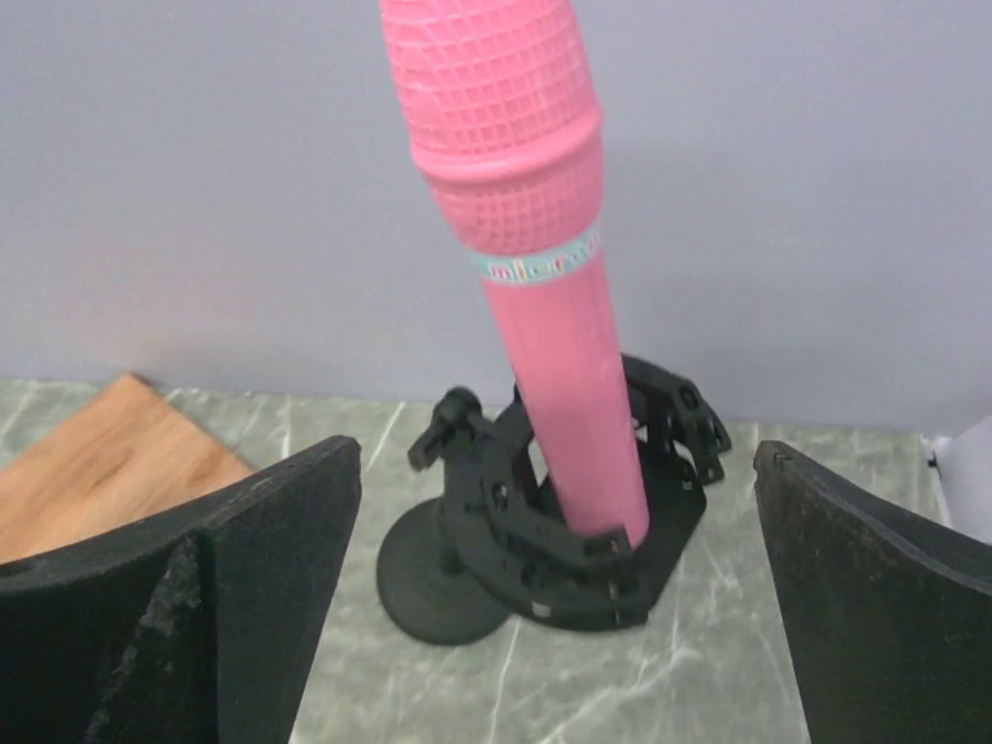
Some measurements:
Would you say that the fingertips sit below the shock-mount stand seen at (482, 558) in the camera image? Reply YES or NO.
NO

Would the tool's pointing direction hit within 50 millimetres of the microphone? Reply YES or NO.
NO

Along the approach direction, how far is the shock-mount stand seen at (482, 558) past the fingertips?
14 millimetres

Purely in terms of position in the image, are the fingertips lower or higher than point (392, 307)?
lower

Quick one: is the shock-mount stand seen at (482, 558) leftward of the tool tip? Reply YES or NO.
YES

